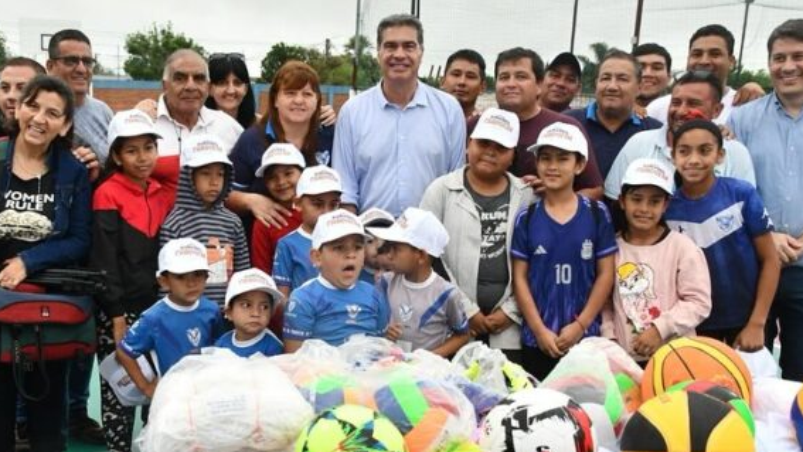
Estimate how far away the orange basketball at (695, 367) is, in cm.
254.5
